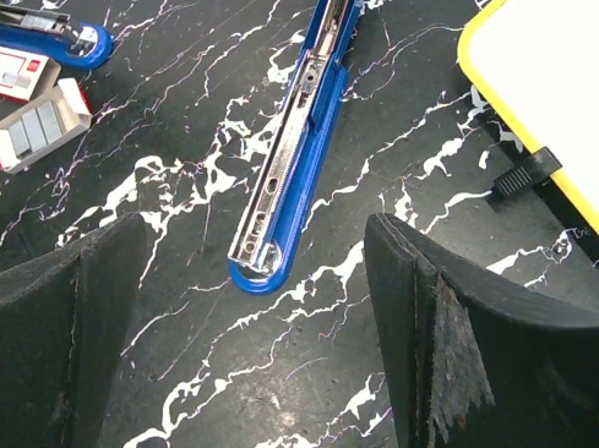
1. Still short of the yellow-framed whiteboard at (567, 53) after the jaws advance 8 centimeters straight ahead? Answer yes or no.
yes
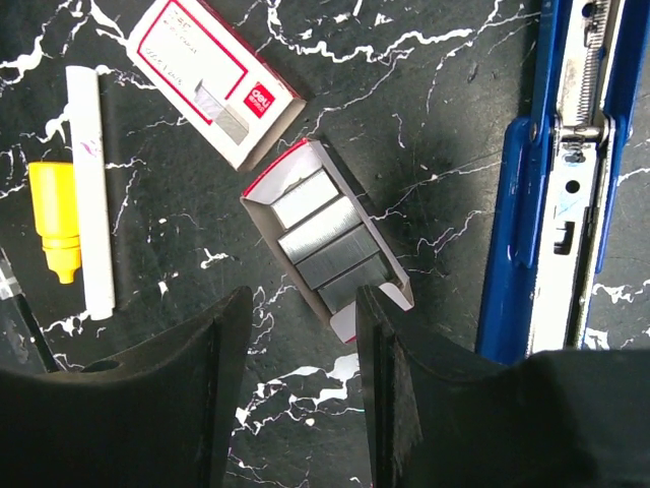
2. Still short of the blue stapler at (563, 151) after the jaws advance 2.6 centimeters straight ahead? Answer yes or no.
no
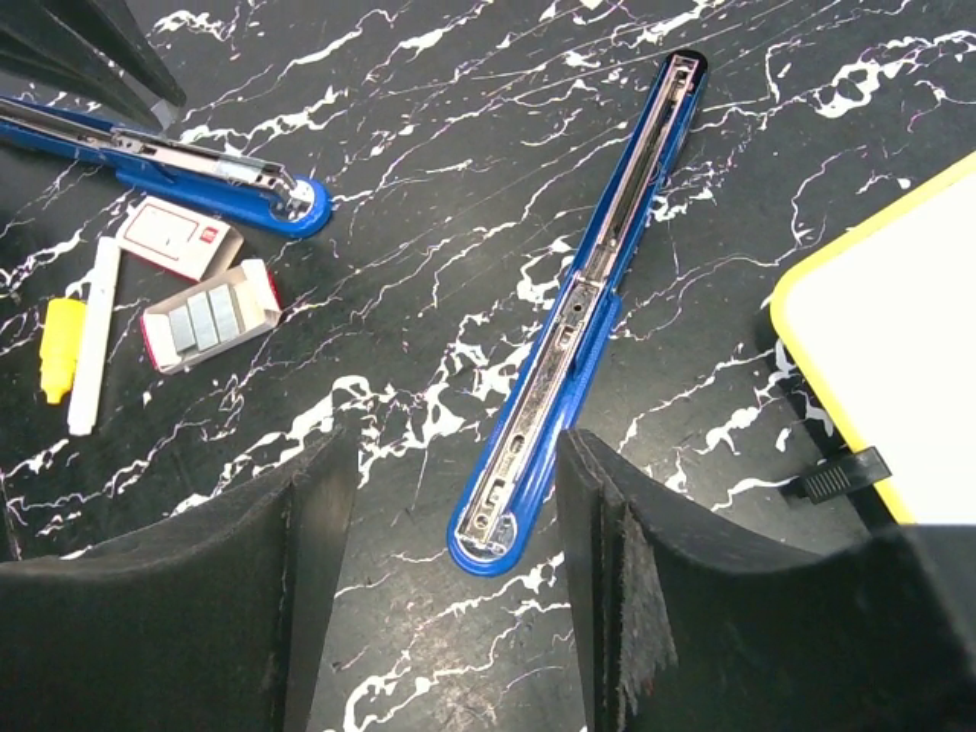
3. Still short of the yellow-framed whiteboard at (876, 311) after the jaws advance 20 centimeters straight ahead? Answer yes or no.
no
